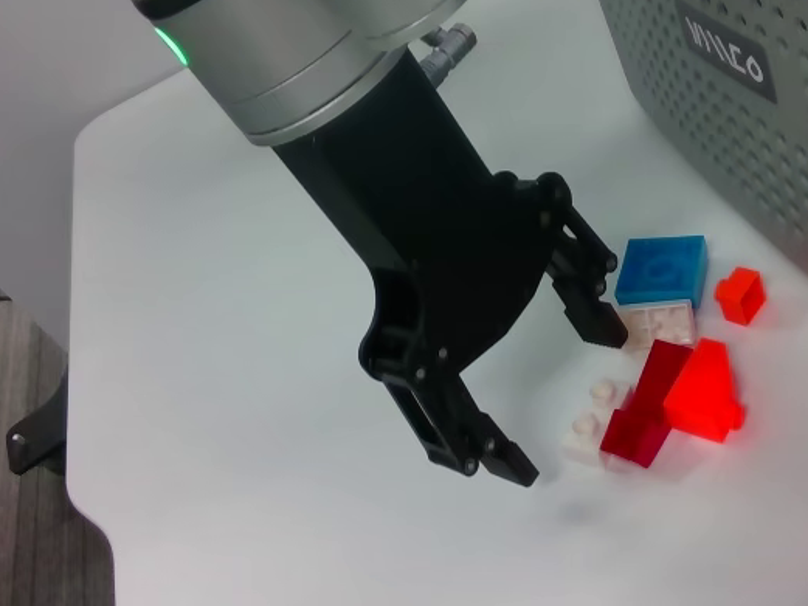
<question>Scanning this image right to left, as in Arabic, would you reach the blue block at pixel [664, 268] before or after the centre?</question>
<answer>before</answer>
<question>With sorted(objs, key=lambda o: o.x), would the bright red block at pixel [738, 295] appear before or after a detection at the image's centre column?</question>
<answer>after</answer>
